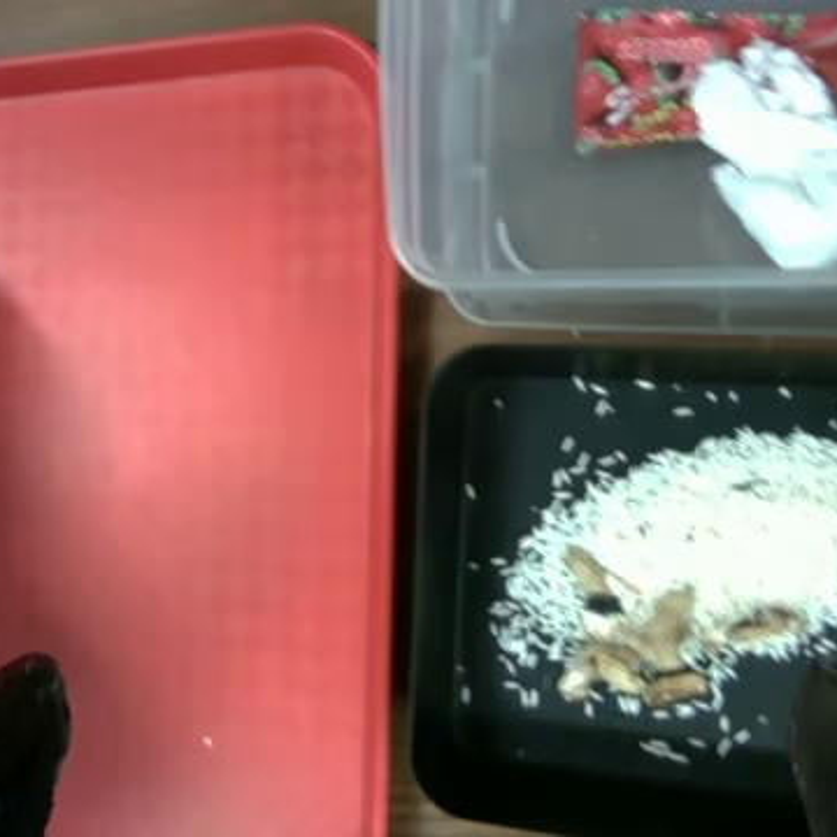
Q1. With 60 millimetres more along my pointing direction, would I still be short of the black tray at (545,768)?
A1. yes

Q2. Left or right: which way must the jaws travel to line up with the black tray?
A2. right

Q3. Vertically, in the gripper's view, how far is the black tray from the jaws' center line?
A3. 199 millimetres down

